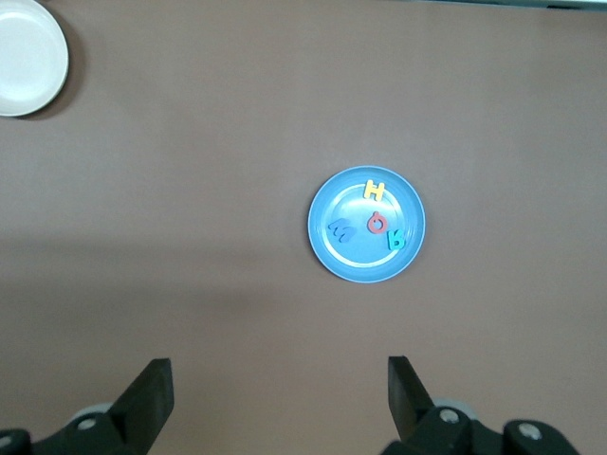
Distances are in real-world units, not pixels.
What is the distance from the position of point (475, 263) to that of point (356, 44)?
17.01 inches

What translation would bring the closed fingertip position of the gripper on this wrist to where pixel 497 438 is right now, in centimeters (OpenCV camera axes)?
(6.4, -0.1, -6.3)

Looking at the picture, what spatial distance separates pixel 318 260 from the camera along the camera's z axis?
2.118 feet

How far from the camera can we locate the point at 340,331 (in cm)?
65.3

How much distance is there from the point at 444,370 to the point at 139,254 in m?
0.581

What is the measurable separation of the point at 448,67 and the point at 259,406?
683mm

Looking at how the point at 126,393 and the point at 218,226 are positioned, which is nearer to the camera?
the point at 126,393

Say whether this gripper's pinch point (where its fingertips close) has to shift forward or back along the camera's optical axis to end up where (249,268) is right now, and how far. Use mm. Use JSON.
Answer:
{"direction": "forward", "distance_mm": 483}

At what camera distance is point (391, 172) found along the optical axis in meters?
0.614

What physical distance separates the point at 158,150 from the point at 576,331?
0.806m

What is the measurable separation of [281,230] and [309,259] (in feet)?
0.231

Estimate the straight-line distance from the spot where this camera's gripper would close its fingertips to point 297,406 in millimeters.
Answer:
564

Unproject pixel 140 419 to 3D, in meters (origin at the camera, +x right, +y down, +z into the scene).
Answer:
(-0.054, 0.063, 0.119)

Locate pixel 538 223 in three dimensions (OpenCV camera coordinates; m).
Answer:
(0.408, -0.010, 0.639)

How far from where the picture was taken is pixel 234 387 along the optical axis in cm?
66.1

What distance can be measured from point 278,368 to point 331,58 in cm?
55.1

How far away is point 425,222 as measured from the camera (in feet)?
2.024

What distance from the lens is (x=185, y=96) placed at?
627mm

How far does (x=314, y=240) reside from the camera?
622 mm

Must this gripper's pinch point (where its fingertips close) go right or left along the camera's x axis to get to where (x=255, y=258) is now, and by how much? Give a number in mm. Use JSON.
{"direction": "left", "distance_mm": 77}

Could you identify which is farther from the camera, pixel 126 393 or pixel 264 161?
pixel 264 161

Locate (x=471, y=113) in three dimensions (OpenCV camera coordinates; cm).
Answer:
(28.6, -19.9, 62.7)

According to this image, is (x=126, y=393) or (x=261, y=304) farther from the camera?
(x=261, y=304)

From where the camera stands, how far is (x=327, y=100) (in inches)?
24.68

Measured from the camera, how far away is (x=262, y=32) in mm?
620
